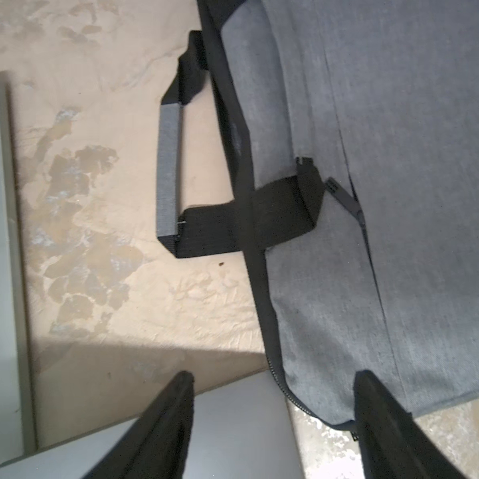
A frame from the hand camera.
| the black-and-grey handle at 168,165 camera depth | 21.6cm |
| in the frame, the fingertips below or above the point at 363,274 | Below |
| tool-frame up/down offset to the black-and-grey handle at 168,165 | Up: 4.0cm |
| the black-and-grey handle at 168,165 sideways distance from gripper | Left: 8.7cm |
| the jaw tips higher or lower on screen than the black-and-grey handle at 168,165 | Lower |
